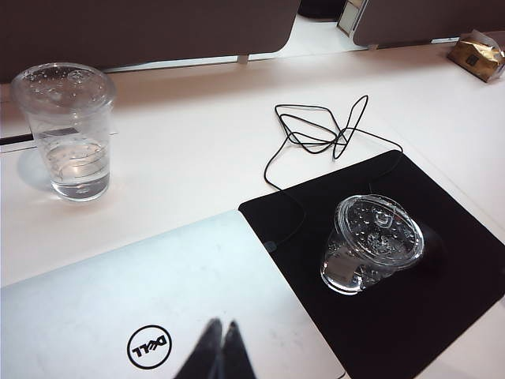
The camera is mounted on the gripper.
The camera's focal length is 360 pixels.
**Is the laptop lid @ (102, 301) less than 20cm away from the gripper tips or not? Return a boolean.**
False

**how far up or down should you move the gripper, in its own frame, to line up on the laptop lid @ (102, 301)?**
Down by 19.0cm

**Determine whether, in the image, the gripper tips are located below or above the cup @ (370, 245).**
Below

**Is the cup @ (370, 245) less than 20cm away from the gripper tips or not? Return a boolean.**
False

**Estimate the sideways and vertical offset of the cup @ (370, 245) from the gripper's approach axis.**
Right by 12.2cm, down by 14.9cm

